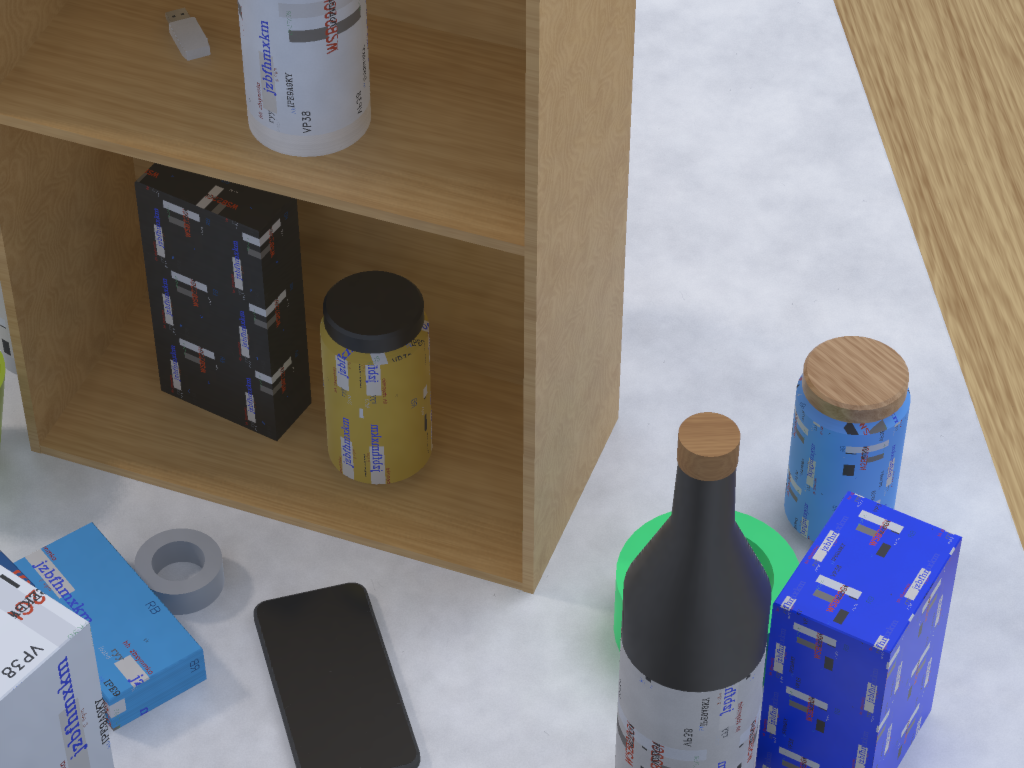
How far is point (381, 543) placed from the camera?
64.58 inches

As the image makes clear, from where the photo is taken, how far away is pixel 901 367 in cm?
158.0

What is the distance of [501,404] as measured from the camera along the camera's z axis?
67.85 inches

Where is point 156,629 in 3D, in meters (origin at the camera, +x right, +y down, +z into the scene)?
(-0.206, 0.143, 1.563)

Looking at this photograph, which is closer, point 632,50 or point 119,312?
point 632,50

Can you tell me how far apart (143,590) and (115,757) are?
105 millimetres

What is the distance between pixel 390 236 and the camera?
5.532 ft

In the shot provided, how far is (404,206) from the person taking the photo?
1447mm

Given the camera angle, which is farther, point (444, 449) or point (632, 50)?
point (444, 449)

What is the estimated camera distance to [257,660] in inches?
62.36

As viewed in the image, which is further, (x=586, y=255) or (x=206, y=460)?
(x=206, y=460)

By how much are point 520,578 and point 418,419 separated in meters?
0.116

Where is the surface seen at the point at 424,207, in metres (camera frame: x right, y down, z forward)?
(-0.047, -0.095, 1.446)

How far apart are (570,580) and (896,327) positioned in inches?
12.26

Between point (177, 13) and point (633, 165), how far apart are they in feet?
1.466

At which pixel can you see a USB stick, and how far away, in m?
(187, 34), 1.540 m

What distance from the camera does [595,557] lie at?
5.384 ft

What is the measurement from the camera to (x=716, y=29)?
79.17 inches
